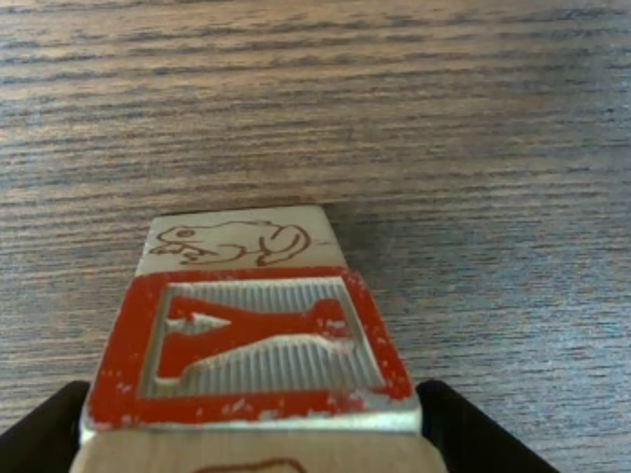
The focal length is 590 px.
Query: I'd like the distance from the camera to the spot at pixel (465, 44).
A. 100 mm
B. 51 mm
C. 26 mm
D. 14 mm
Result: A. 100 mm
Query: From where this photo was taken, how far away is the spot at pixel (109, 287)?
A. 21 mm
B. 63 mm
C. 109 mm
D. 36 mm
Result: C. 109 mm
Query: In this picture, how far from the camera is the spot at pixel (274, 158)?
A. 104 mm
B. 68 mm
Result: A. 104 mm
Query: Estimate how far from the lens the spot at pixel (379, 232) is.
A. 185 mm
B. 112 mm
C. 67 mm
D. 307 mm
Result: B. 112 mm
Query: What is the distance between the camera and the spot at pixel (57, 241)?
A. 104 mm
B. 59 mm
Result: A. 104 mm
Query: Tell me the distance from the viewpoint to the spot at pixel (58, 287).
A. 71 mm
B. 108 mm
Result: B. 108 mm
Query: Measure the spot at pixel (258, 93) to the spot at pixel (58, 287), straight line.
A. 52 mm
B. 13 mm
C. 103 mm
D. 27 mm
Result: A. 52 mm
